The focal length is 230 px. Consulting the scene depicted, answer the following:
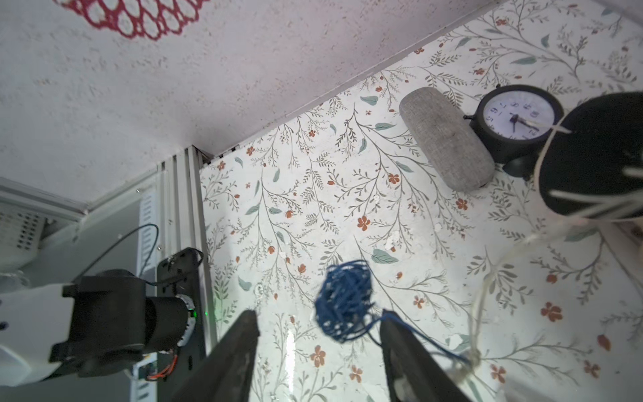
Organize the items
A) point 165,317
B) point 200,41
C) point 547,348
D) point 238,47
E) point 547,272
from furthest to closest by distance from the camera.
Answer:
point 238,47 > point 200,41 > point 165,317 > point 547,272 > point 547,348

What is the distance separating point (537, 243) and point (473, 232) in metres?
0.062

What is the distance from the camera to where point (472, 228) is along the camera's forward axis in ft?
0.910

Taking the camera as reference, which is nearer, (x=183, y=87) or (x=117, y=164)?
(x=183, y=87)

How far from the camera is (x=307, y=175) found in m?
0.375

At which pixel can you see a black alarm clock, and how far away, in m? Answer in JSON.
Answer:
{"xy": [519, 122], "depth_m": 0.274}

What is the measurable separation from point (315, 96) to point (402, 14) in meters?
0.214

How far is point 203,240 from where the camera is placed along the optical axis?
383mm

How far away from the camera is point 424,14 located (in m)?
0.437

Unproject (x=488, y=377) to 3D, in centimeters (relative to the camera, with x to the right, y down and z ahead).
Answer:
(17.0, 16.9, 22.4)

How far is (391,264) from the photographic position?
289 mm

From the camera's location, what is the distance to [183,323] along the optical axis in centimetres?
30.6

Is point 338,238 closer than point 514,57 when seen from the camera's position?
Yes

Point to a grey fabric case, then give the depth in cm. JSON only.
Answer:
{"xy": [445, 138], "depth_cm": 29.3}

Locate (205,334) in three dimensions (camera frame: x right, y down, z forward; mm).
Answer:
(-160, 180, 315)

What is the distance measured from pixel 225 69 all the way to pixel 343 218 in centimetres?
31.6

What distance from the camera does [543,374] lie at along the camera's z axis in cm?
21.5

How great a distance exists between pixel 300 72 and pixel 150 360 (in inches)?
20.08

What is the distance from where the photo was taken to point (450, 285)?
262 mm

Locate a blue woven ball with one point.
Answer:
(344, 303)
